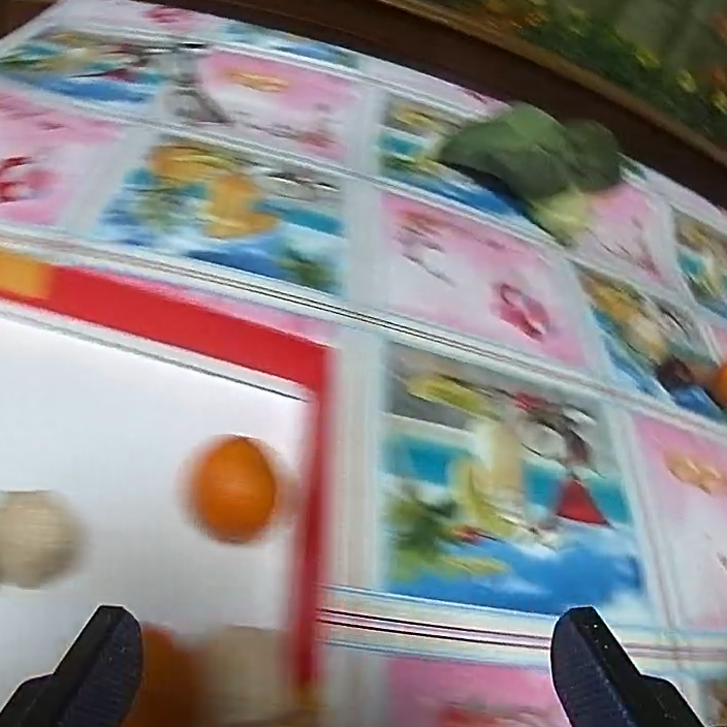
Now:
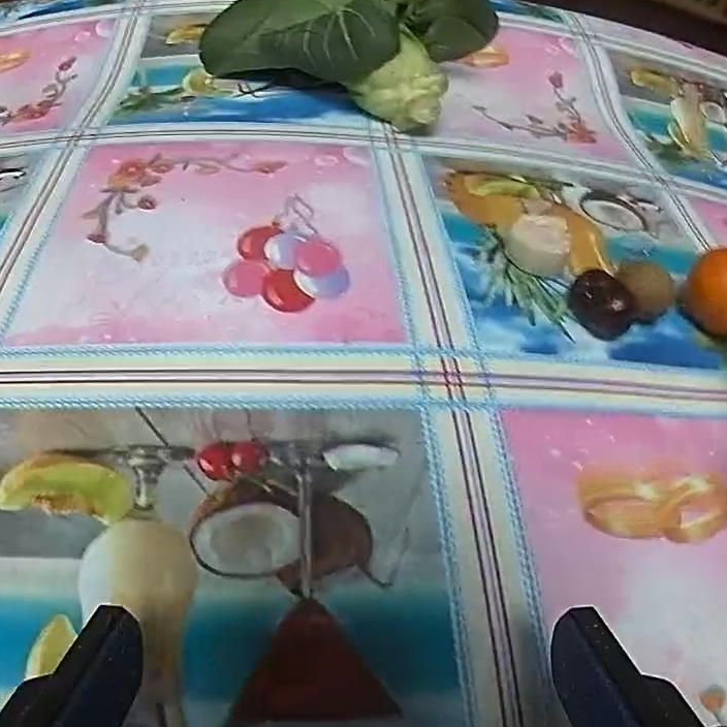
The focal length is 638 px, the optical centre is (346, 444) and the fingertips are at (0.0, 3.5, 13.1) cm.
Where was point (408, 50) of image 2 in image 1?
[573, 189]
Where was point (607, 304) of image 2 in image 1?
[675, 374]
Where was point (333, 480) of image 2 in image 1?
[571, 424]
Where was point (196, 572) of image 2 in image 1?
[524, 449]
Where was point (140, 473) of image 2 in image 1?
[488, 398]
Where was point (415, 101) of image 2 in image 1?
[574, 227]
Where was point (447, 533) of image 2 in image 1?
[619, 461]
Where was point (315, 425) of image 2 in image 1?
[560, 398]
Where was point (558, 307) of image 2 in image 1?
[648, 370]
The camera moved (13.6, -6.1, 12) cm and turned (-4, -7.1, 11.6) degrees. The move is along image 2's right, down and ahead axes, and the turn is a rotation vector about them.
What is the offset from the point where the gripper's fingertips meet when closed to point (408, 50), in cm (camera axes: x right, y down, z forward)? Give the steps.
Match in image 1: (573, 189)
Lens distortion: too large to triangulate
Estimated depth ~ 23.6 cm
Right of the camera ~ 2.7 cm
Down from the camera ~ -17.0 cm
Offset = (right, down, depth) - fingertips = (2.7, -17.0, 23.6) - (0.0, 3.5, 13.1) = (2.7, -20.5, 10.5) cm
Between the fingers? no
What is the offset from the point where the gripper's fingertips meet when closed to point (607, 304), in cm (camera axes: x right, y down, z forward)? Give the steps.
Match in image 1: (675, 374)
Lens distortion: too large to triangulate
Estimated depth ~ 17.9 cm
Right of the camera ~ 7.9 cm
Down from the camera ~ -4.3 cm
Offset = (right, down, depth) - fingertips = (7.9, -4.3, 17.9) - (0.0, 3.5, 13.1) = (7.9, -7.8, 4.8) cm
Between the fingers? no
